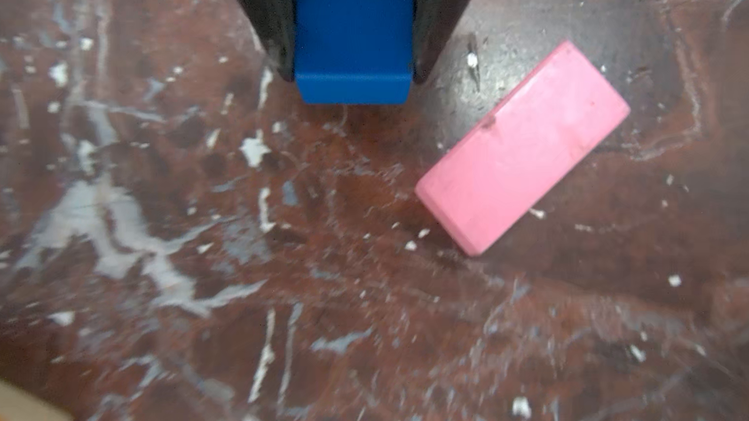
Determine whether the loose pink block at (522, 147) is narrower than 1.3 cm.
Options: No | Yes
No
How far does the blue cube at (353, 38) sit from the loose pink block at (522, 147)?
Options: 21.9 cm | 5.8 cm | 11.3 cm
5.8 cm
